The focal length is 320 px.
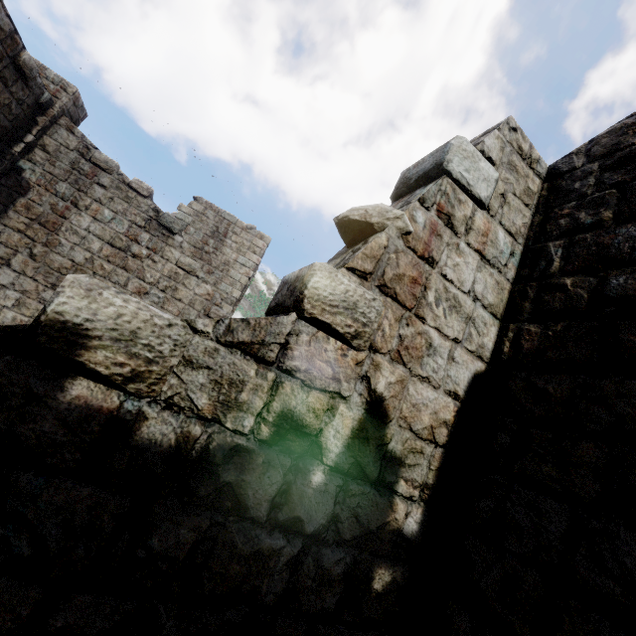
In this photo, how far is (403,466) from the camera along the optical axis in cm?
262

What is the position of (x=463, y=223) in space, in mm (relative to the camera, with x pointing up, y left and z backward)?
(931, -1428, -3119)

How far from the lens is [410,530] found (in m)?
2.62

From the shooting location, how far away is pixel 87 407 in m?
1.68

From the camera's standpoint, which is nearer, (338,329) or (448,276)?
(338,329)

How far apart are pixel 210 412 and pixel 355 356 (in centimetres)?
112

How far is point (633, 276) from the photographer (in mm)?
2492

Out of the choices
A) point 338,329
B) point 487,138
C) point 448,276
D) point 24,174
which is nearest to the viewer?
point 338,329

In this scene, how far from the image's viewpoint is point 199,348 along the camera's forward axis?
1953mm

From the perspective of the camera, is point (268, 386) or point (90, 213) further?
point (90, 213)

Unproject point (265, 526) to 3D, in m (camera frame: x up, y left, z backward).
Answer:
(-1.36, 0.34, -2.08)

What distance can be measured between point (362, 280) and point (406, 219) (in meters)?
0.70

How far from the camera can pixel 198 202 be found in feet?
51.9

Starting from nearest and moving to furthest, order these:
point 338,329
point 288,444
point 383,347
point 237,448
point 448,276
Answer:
1. point 237,448
2. point 288,444
3. point 338,329
4. point 383,347
5. point 448,276

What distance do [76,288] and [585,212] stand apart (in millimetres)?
4252

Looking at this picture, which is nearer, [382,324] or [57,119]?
[382,324]

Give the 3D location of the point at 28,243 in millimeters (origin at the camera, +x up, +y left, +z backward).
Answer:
(2057, 8049, -8836)

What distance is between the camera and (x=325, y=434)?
231 cm

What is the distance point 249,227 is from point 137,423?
51.5 feet

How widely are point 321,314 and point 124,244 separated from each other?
32.5ft

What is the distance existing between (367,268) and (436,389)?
1.25 m

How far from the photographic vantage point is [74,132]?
9.55 m

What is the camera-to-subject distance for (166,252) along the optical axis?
10375mm
